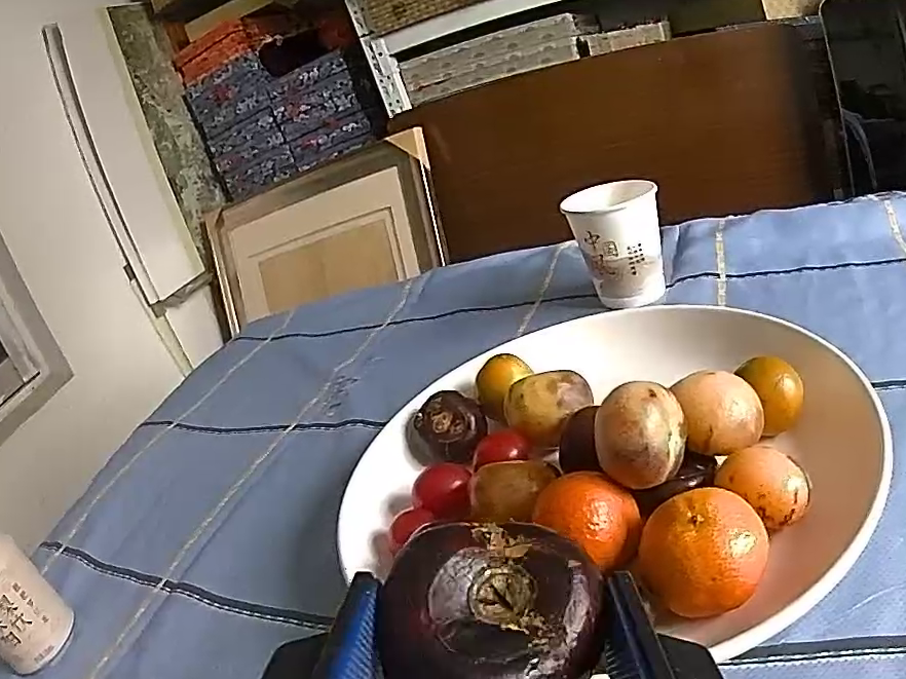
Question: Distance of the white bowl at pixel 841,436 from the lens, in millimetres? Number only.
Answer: 256

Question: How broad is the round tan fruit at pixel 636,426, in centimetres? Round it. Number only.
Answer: 4

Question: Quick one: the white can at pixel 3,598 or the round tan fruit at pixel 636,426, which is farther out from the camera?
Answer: white can

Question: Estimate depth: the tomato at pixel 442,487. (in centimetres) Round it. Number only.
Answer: 30

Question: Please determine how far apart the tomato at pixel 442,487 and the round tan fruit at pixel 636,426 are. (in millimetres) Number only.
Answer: 108

